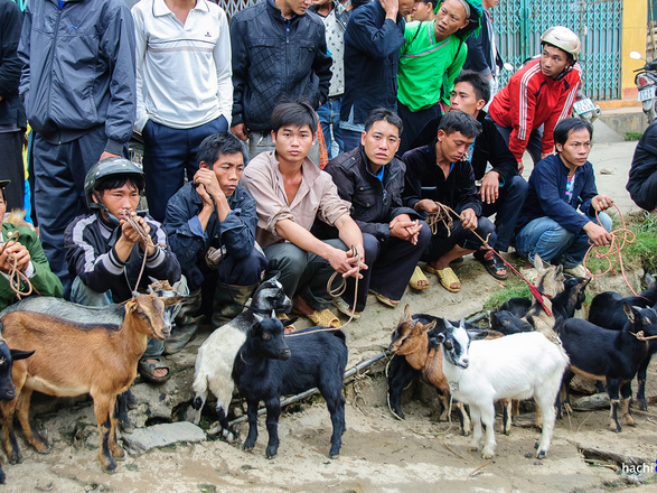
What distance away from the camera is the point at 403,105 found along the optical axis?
6.58m

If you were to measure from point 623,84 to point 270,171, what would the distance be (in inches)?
448

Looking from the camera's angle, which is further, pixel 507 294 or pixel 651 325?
pixel 507 294

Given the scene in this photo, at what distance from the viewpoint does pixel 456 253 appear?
6.12m

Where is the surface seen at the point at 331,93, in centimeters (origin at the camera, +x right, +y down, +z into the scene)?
(3, -154, 654)

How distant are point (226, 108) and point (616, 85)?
36.7ft

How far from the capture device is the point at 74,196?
4689 mm

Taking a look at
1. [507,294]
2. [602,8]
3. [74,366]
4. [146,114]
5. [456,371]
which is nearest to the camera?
[74,366]

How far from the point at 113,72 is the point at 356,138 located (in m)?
2.50

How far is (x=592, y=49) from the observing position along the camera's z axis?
43.9 feet

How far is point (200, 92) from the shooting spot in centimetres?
502

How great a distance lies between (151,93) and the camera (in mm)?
5009

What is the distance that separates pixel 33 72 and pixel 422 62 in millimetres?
3590

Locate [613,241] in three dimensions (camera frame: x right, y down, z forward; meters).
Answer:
(2.48, -0.04, 5.66)

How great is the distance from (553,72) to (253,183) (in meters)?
3.44

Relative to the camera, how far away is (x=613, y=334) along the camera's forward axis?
15.3 ft

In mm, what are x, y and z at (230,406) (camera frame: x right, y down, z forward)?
(-645, 1044, 4228)

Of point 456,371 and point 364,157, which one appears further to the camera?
point 364,157

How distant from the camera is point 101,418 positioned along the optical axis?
338 centimetres

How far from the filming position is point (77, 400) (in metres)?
3.91

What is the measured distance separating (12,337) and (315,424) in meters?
1.98

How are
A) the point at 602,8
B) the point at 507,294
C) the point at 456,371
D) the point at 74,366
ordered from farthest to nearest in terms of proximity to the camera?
the point at 602,8, the point at 507,294, the point at 456,371, the point at 74,366

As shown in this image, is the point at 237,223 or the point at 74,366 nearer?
the point at 74,366
